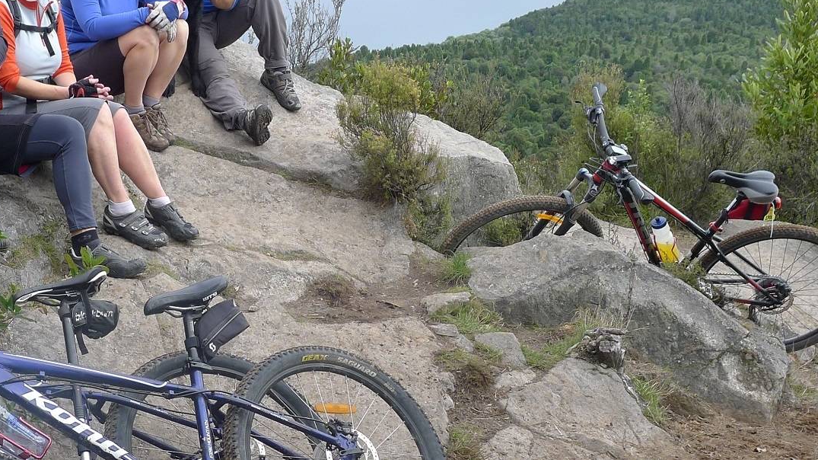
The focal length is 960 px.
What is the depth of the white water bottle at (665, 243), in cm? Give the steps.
Edges: (658, 215), (672, 264)
True size ≈ 30.5 cm
Size in pixels = √((672 - 658)² + (264 - 215)²) = 51 px
Depth = focal length × true size / size in pixels = 960 × 30.5 / 51 = 574.1 cm
